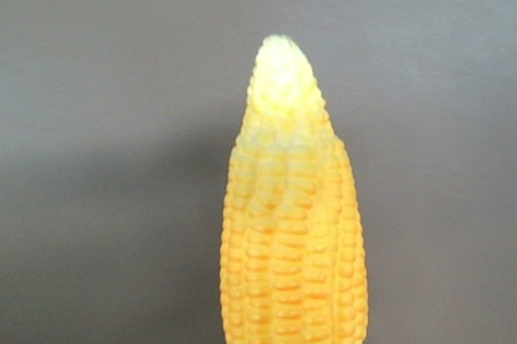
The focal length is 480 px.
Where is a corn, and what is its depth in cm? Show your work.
Position in the image: (292, 266)
Edges: (220, 269), (364, 269)
Apparent size = 364 - 220 = 144 px
Real size ≈ 4.1 cm
Depth = focal length * real size / apparent size = 480 * 4.1 / 144 = 13.7 cm
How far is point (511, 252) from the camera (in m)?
0.298
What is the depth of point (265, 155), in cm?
12.9
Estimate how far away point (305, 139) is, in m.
0.129
